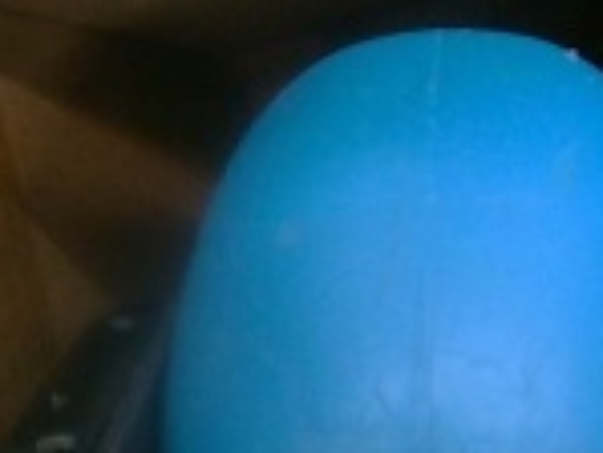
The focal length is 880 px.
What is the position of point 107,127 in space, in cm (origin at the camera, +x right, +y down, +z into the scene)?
(-3.0, -1.5, 14.1)

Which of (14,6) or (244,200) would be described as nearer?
(244,200)

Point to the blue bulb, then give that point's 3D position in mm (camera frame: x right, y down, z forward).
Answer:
[447,345], at (12, 10, 72)

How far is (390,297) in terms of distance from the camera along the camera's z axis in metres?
0.07

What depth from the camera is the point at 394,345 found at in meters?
0.07

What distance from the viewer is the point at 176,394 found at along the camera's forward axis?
0.270 ft

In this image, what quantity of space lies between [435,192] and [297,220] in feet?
0.04

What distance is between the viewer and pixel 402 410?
0.230ft

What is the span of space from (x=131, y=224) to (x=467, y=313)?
7.6 cm

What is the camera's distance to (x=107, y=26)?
139 mm

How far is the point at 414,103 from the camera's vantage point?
8.5cm

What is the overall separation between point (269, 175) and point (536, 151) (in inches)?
1.00

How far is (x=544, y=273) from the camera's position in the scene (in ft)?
0.25

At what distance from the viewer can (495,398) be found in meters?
0.07

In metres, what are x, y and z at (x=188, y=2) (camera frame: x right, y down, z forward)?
(-0.017, -0.033, 0.135)

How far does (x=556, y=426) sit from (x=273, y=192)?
0.111 feet
